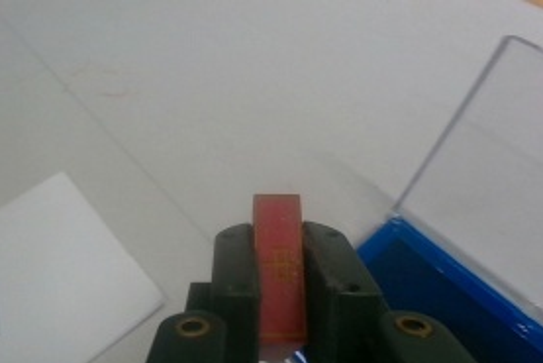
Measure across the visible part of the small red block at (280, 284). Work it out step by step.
Actual size ~ 3.9 cm
Endpoints: (276, 194), (284, 358)
Size in pixels = sqrt((284 - 276)**2 + (358 - 194)**2) = 164 px
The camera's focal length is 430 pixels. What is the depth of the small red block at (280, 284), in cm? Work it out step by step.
Distance = focal length * actual size / size in pixels = 430 * 3.9 / 164 = 10.2 cm
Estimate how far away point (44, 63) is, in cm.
30.0
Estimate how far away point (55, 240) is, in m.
0.220
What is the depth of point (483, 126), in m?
0.248
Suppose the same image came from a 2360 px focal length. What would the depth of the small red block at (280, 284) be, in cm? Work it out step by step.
Distance = focal length * actual size / size in pixels = 2360 * 3.9 / 164 = 56.1 cm
